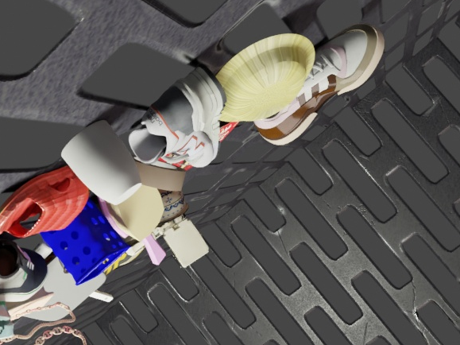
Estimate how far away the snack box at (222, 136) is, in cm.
130.8
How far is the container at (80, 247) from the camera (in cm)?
111.4
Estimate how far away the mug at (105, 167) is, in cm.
91.9
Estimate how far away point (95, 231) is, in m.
1.212
